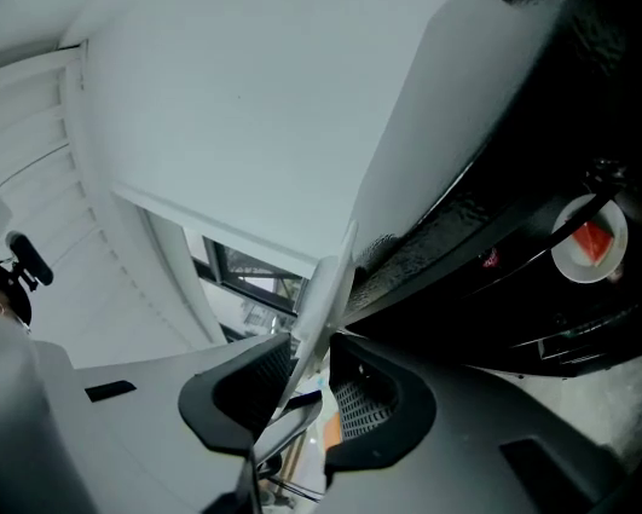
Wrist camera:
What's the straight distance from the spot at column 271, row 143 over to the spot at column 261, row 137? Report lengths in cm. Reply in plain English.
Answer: Measured in 3D, the distance from the spot at column 271, row 143 to the spot at column 261, row 137 is 3.3 cm.
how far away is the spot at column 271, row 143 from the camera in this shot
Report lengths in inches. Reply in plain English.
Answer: In camera coordinates, the spot at column 271, row 143 has a depth of 16.7 in.
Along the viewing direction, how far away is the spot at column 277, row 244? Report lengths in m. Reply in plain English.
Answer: Looking through the camera, the spot at column 277, row 244 is about 0.685 m away.
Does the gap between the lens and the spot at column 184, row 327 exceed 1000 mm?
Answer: yes
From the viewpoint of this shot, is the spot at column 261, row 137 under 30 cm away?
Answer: no
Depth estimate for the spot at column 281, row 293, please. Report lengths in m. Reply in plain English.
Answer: Measured from the camera, the spot at column 281, row 293 is 1.509 m away.
